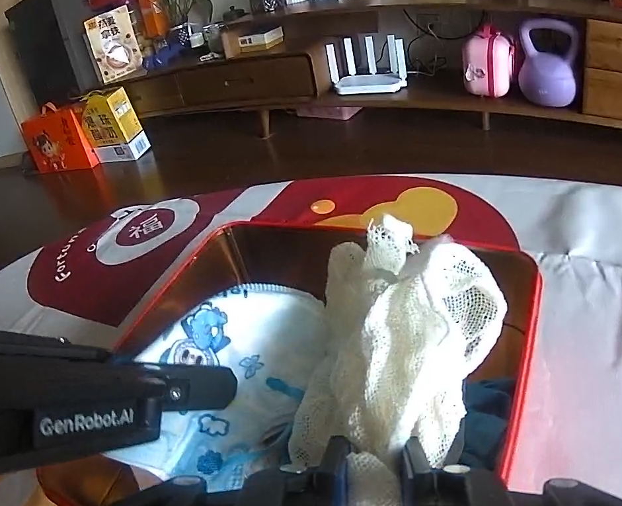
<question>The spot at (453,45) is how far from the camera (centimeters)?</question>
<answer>Depth: 156.5 centimeters.</answer>
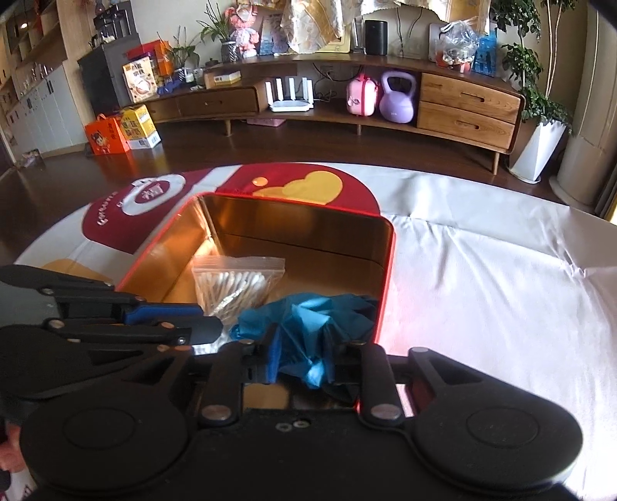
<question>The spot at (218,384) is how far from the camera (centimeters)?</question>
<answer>Depth: 6.7 centimeters.</answer>
